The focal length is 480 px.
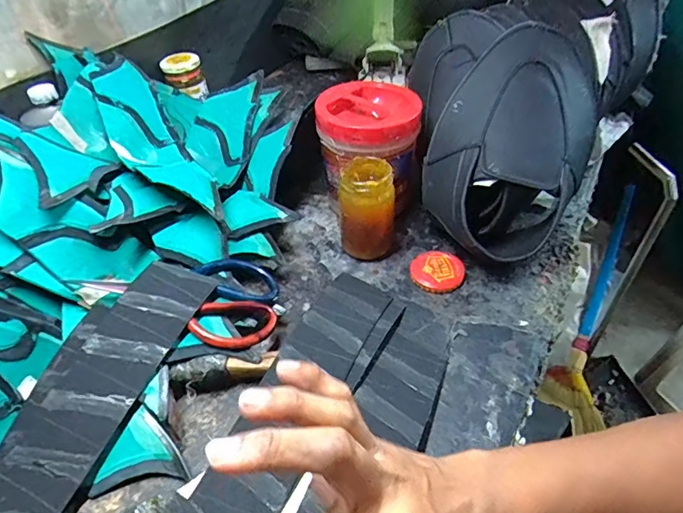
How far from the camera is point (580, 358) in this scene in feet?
3.868

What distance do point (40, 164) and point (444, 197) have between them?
404mm

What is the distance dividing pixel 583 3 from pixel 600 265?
90.0cm

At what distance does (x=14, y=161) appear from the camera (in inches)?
17.49

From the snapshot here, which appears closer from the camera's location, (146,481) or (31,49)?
(146,481)

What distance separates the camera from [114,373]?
0.407 meters

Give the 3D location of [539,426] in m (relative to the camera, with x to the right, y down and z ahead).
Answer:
(0.386, 0.330, 0.937)

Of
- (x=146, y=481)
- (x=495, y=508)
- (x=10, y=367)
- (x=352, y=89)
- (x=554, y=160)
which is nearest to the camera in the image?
(x=495, y=508)

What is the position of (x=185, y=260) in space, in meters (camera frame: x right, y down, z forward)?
(-0.160, 0.005, 0.496)

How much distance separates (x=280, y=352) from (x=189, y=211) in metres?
0.187

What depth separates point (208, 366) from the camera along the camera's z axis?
0.430 meters

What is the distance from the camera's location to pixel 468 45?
22.14 inches

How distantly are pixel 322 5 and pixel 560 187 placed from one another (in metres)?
0.612

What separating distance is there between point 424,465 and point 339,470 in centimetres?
7.6

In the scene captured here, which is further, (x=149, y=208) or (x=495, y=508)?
(x=149, y=208)

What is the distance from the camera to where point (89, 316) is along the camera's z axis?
0.440 metres

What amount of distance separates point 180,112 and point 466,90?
1.397 ft

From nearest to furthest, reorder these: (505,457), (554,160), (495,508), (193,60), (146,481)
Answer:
(495,508), (505,457), (146,481), (554,160), (193,60)

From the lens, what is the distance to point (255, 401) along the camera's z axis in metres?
0.210

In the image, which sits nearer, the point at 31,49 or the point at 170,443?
the point at 170,443

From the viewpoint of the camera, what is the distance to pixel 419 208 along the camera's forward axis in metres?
0.599

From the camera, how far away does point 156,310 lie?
438mm

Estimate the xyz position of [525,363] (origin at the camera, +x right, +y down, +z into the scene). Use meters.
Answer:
(0.173, 0.101, 0.454)
